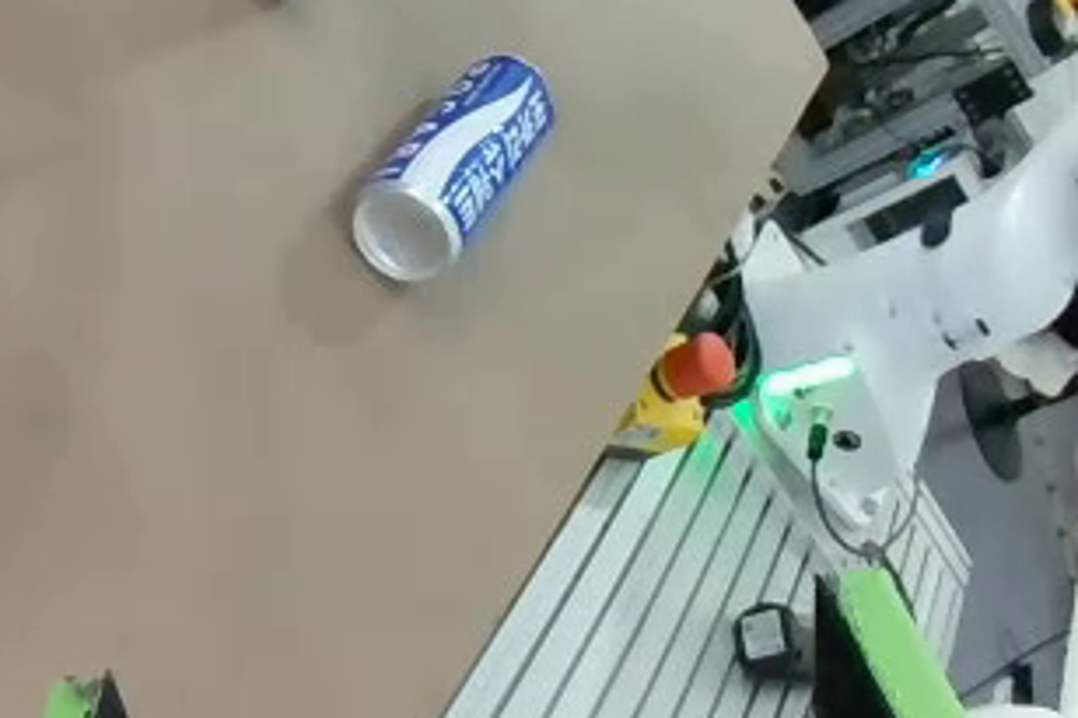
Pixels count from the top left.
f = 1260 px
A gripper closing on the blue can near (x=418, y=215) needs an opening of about 2 inches.
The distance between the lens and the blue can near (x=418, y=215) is 21 inches.
